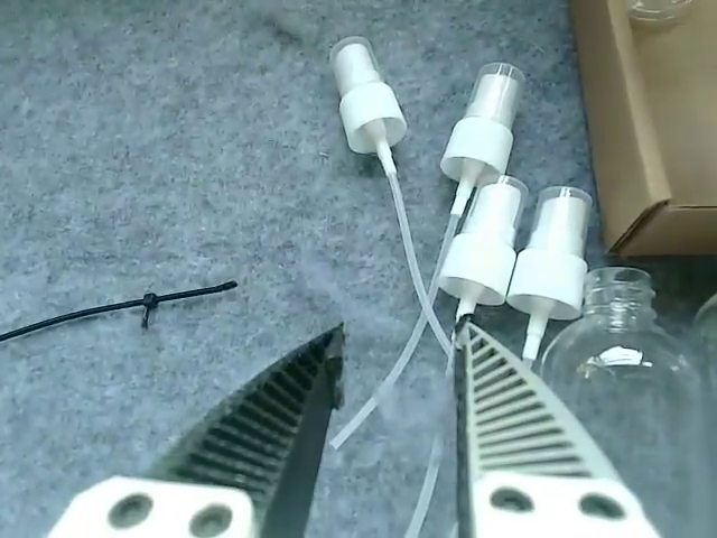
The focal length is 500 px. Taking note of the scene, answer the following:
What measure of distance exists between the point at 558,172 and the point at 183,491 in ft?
0.539

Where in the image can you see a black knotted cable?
[150,299]

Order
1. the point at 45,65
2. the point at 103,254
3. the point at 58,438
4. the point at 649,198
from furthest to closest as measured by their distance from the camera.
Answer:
the point at 45,65 > the point at 103,254 > the point at 58,438 > the point at 649,198

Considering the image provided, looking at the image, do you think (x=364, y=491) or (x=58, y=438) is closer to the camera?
(x=364, y=491)

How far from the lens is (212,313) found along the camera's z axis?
189mm

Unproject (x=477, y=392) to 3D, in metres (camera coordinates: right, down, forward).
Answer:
(0.025, 0.026, 0.105)

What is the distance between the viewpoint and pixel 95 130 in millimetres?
225

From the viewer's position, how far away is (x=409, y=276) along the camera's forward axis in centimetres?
18.3

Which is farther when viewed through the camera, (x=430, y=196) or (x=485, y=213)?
(x=430, y=196)

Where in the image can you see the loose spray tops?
(493, 240)

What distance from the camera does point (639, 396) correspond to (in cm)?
16.0

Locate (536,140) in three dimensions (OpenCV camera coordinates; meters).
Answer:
(0.067, -0.048, 0.192)

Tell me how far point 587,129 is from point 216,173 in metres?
0.146

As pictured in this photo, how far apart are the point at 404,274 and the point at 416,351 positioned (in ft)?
0.093

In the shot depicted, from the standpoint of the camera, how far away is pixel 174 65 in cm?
23.0

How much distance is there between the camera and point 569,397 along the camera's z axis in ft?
0.533

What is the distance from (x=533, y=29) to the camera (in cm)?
20.8

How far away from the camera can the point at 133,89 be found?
0.229 m

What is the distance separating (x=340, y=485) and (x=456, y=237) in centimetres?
8.9
